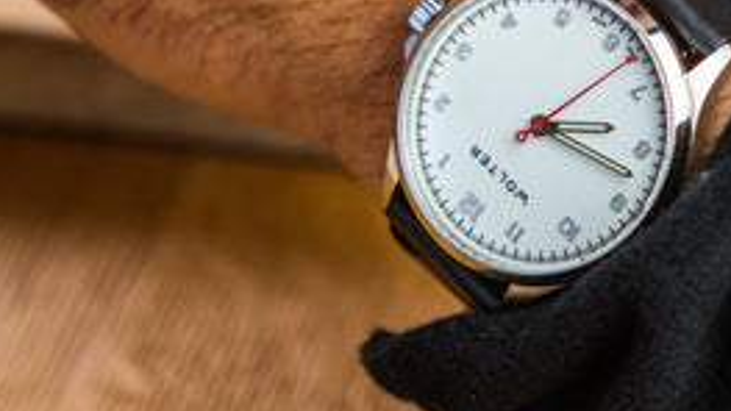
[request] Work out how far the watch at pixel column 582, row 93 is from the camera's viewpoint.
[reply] Close to 0.324 m.
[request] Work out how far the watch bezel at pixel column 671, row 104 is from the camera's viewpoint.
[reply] Close to 0.320 m.
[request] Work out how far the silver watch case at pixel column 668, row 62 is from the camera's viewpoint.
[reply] Close to 0.324 m.
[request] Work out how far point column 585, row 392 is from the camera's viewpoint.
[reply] Close to 0.301 m.
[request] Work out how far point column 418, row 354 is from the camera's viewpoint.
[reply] Close to 0.305 m.
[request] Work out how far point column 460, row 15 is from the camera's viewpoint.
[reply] Close to 0.325 m.
